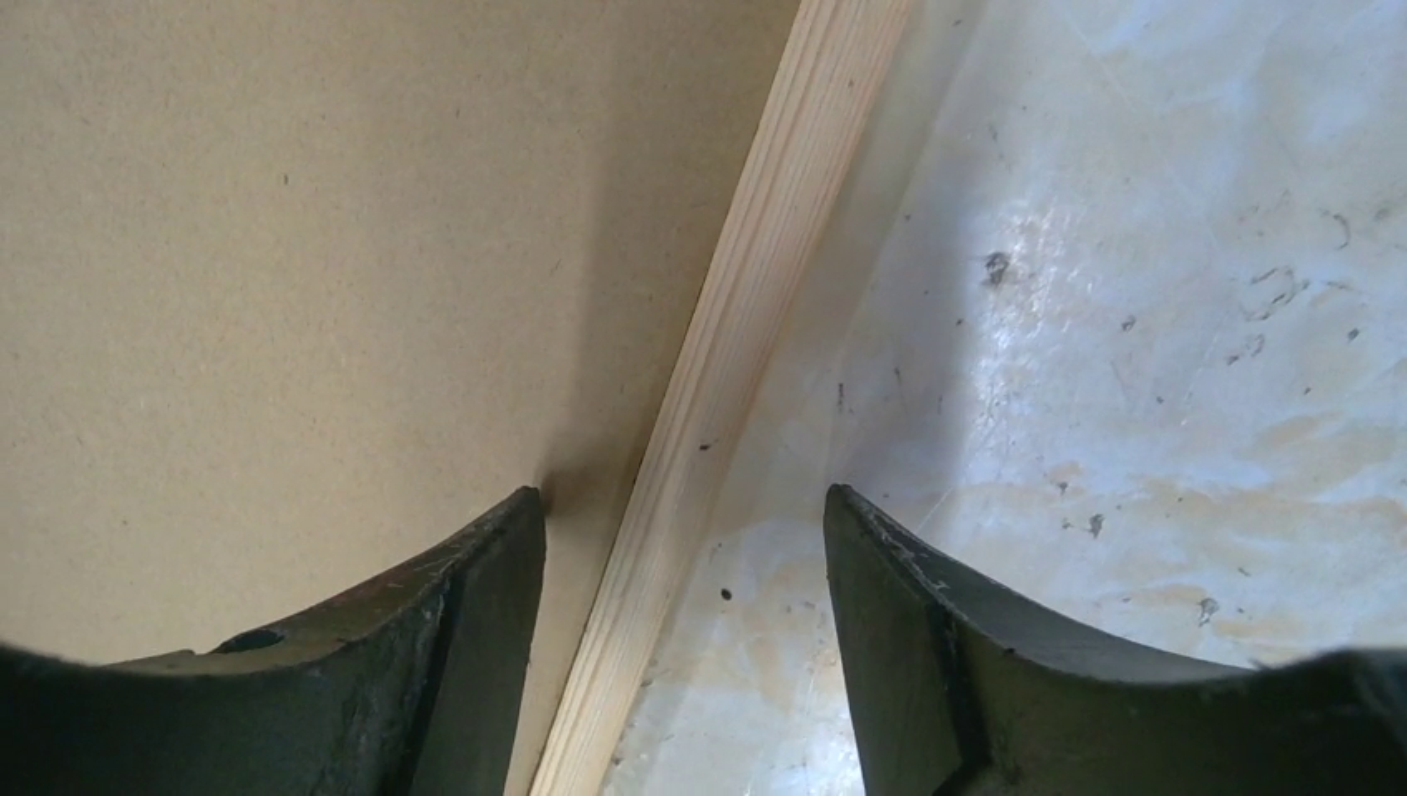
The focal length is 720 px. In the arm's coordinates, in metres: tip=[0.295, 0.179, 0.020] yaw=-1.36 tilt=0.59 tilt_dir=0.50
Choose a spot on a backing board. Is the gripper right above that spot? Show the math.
Backing board: pixel (332, 249)
Going straight down, the gripper lands at: (685, 501)
Offset right in the image ≈ -0.076 m
Offset up in the image ≈ 0.050 m
Image right, in the arm's axes = (cos(yaw), sin(yaw)) = (cos(-1.36), sin(-1.36)) = (0.209, -0.978)
Image up, in the arm's axes = (-sin(yaw), cos(yaw)) = (0.978, 0.209)
Move = offset right × image right + offset up × image up = -0.076 × (0.209, -0.978) + 0.050 × (0.978, 0.209) = (0.033, 0.085) m
New position = tip + move = (0.295, 0.179) + (0.033, 0.085) = (0.328, 0.264) m
Distance to move = √(0.033² + 0.085²) = 0.091 m
Lined up (within 0.02 m)? 0.091 ≥ 0.02, so no
